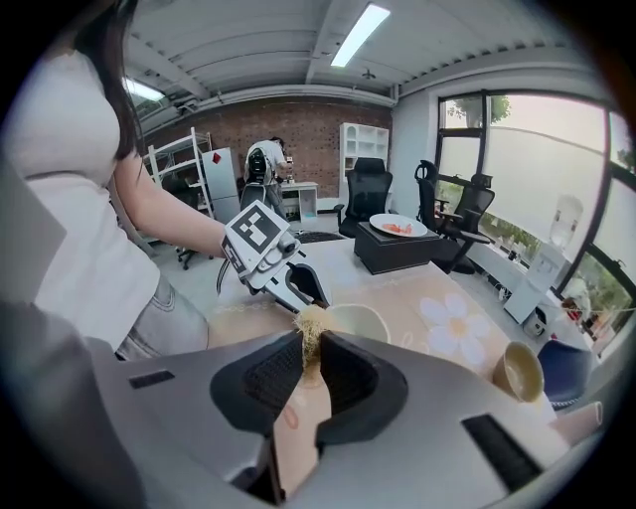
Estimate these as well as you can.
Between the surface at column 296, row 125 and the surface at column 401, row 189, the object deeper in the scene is the surface at column 401, row 189.
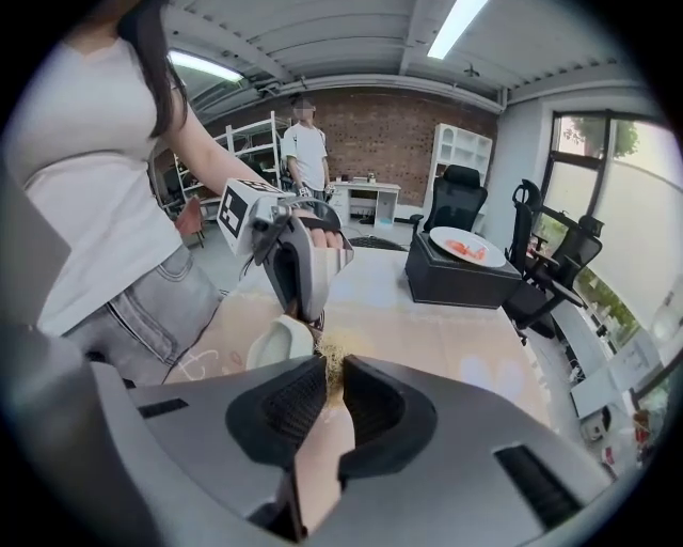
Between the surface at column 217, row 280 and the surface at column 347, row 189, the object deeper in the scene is the surface at column 347, row 189.
